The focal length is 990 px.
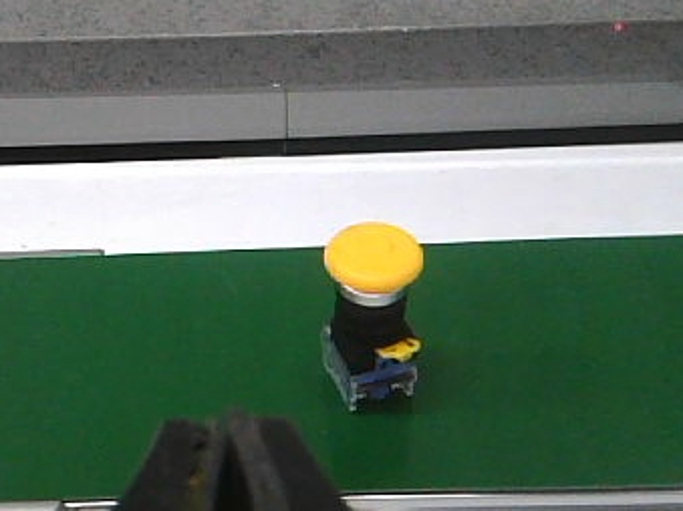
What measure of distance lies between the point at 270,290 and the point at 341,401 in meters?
0.077

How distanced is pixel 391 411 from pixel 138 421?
108 millimetres

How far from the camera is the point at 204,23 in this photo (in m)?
0.623

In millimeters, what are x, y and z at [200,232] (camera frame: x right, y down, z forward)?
(-88, -15, 615)

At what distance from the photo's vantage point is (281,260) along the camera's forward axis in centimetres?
49.4

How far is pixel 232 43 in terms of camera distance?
620mm

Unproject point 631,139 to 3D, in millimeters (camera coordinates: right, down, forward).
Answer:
(194, -78, 699)

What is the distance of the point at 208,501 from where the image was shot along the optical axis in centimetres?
9.3

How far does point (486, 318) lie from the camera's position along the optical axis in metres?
0.467

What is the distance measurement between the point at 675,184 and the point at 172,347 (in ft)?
1.206

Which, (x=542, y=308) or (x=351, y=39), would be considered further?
(x=351, y=39)

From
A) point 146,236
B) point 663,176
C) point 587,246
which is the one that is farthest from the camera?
point 663,176

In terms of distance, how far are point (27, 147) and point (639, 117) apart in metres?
0.416

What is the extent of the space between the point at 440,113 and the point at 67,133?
0.833 feet

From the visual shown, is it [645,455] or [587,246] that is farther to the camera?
[587,246]

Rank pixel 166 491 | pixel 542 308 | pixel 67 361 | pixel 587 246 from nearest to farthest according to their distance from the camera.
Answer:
pixel 166 491
pixel 67 361
pixel 542 308
pixel 587 246

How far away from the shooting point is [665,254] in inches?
19.80

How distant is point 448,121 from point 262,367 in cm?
29.8

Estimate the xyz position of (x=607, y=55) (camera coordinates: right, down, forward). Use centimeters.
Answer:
(16.5, -12.6, 65.0)

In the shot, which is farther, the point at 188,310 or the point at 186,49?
the point at 186,49

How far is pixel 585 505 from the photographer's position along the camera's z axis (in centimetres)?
40.1

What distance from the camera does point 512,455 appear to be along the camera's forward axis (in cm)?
40.9

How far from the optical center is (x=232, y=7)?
0.639m
